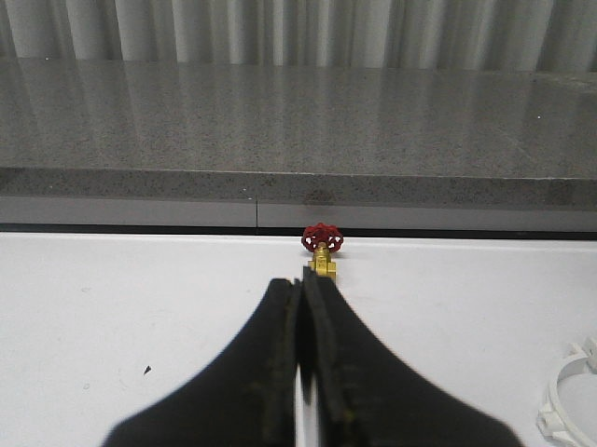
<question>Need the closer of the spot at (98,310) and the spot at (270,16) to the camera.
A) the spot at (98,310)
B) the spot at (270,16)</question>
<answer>A</answer>
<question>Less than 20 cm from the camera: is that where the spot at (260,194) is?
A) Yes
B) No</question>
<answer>B</answer>
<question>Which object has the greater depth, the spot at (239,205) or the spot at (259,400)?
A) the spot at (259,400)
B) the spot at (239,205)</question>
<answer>B</answer>
